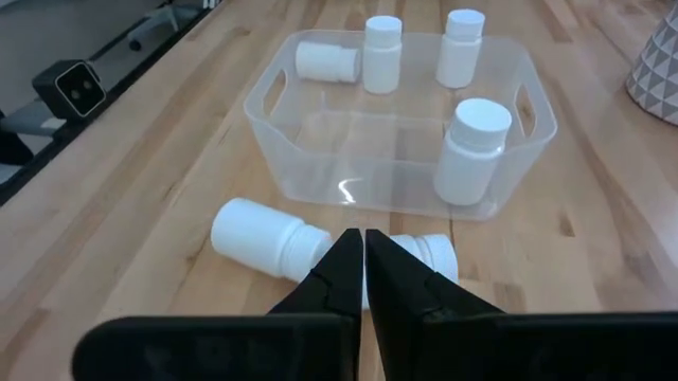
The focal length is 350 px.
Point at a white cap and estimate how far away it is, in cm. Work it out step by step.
Pixel: (382, 25)
Edge pixels: (364, 31), (402, 31)
Span in pixels = 402 - 364 = 38 px
Physical span: about 3.6 cm
Distance from the camera = focal length * physical span / span in pixels = 350 * 3.6 / 38 = 33.2 cm
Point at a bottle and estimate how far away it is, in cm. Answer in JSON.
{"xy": [474, 141], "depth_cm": 22.0}
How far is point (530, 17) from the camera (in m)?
0.503
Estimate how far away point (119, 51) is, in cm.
237.8
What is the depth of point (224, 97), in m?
0.386
